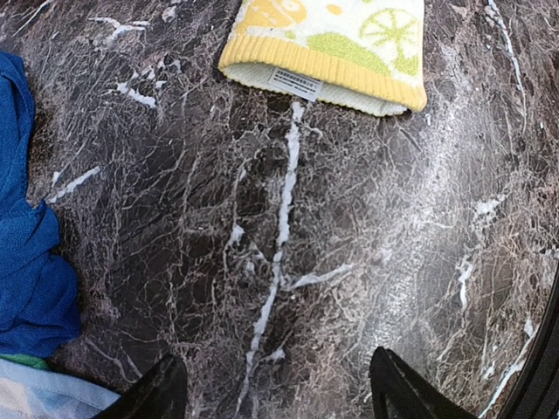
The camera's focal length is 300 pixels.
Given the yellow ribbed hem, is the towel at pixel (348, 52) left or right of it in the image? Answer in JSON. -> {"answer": "right"}
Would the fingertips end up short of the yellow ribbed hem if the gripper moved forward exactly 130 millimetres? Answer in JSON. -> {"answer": false}
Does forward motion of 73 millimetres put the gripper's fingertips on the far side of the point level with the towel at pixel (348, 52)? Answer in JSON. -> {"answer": false}
